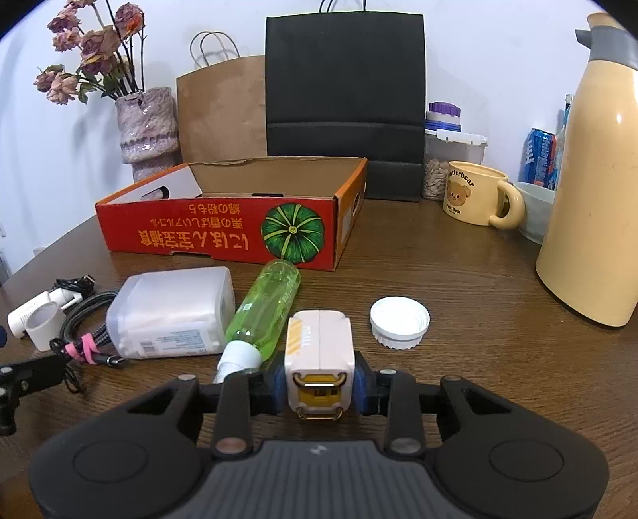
> Looking at this image, is the white charger block at pixel x=319, y=343 placed to the right or the left of the bear mug? Format: JSON
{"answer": "left"}
> With respect to the white charger block at pixel x=319, y=343, where is the bear mug in depth from the camera: closer or farther? Format: JSON
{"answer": "farther"}
> Looking at this image, is the white charger block at pixel x=319, y=343 narrow enough for a gripper whose fingers open to 20 mm? Format: JSON
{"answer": false}
> Which way, up or down in the image, would the white charger block at pixel x=319, y=343 have to slide to end up at the bear mug? Format: JSON
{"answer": "up"}
